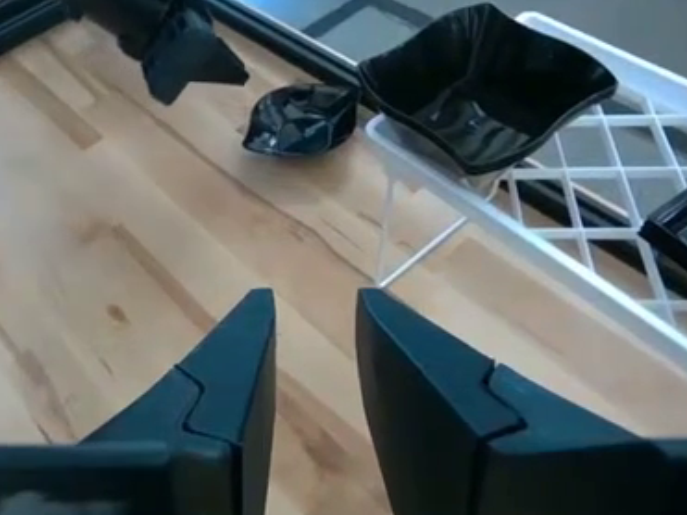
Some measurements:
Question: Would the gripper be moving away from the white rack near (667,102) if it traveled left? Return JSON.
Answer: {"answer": true}

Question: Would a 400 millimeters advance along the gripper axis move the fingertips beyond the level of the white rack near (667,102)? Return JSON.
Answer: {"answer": true}

